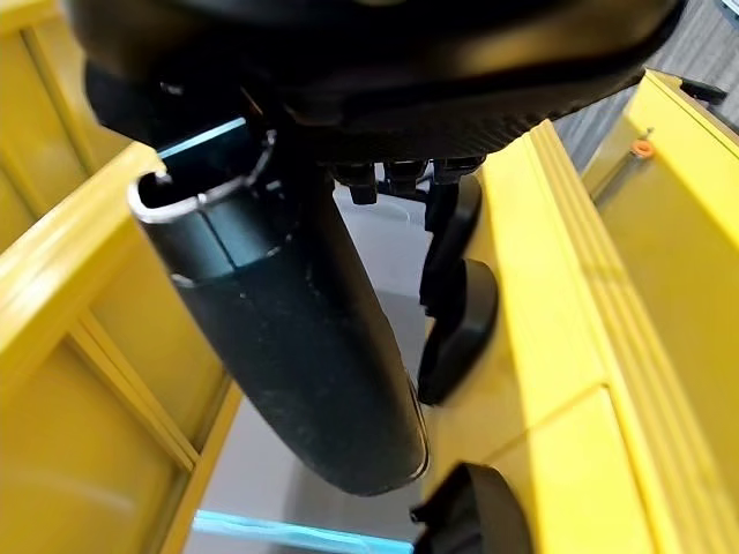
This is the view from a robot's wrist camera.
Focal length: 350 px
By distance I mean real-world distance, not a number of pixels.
**Question:** Distance, the spot at pixel <206, 296> to the spot at pixel <135, 404>? Roughly is fine.
**Answer:** 31 centimeters

**Question:** Distance, the spot at pixel <546, 424> to the spot at pixel <216, 349>? Roughly is fine.
**Answer:** 29 centimeters

**Question:** Distance, the spot at pixel <326, 417> to the spot at pixel <69, 330>? Roughly is fine.
**Answer:** 24 centimeters

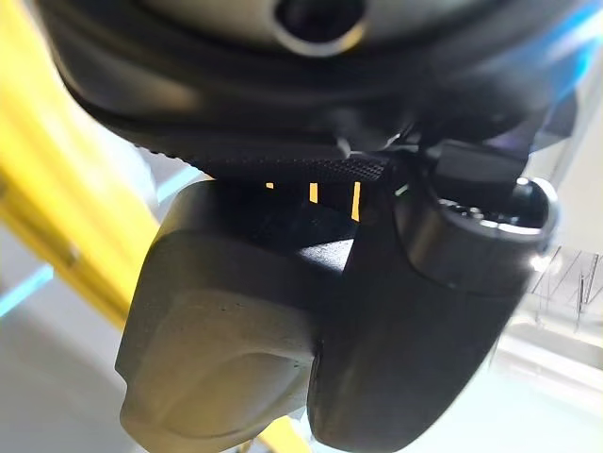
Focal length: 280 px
**Question:** Distance, the spot at pixel <389, 382> to the spot at pixel <185, 295>? Roughly is fine.
**Answer:** 6 centimeters

**Question:** Distance, the spot at pixel <459, 318> to the spot at pixel <532, 258>? Roughly is fine.
**Answer:** 2 centimeters

**Question:** Distance, the spot at pixel <294, 256> to the spot at pixel <260, 139>? Roughly is fine.
**Answer:** 3 centimeters

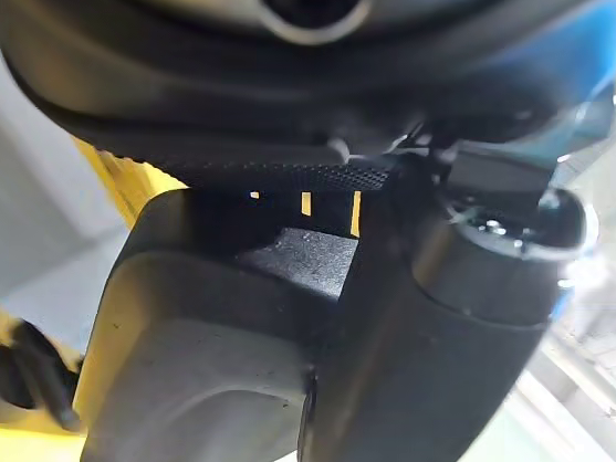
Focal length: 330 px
**Question:** Distance, the spot at pixel <321, 58> to the spot at pixel <332, 400>? Roughly is fine.
**Answer:** 7 centimeters

**Question:** Distance, the spot at pixel <196, 387> to the spot at pixel <153, 134>? Roughly is fine.
**Answer:** 7 centimeters

**Question:** Distance, the spot at pixel <159, 289> to the spot at pixel <268, 164>? Roughly is fine.
**Answer:** 4 centimeters

